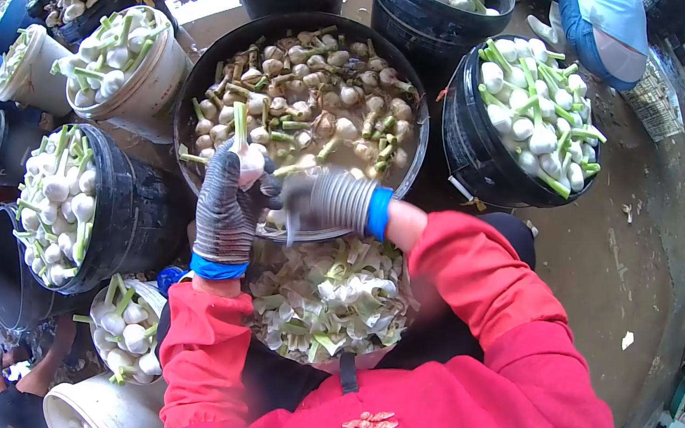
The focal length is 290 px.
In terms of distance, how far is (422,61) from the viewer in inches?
27.49

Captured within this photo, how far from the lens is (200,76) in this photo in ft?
2.064

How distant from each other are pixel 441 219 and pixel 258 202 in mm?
210

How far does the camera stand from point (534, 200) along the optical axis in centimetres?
52.7

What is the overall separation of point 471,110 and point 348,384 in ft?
1.608

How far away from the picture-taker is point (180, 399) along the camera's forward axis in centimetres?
23.2

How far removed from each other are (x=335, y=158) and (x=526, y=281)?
496 mm

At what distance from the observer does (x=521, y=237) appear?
334 mm

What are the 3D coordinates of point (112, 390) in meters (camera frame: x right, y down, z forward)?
(-0.598, 0.468, 0.471)

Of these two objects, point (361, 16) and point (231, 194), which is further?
point (361, 16)

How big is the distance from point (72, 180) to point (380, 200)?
1.835 feet

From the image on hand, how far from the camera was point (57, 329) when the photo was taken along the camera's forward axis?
0.670 m

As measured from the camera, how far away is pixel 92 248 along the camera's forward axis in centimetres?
36.6

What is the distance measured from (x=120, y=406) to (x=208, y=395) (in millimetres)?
518

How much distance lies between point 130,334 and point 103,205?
28.4 centimetres

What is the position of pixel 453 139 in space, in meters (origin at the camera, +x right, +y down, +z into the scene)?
(0.249, -0.167, 0.599)

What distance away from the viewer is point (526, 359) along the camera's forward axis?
0.591 ft

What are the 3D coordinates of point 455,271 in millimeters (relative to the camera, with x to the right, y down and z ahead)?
(126, 60, 296)

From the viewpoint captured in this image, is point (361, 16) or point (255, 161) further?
point (361, 16)

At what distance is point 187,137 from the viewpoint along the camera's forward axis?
62.9cm
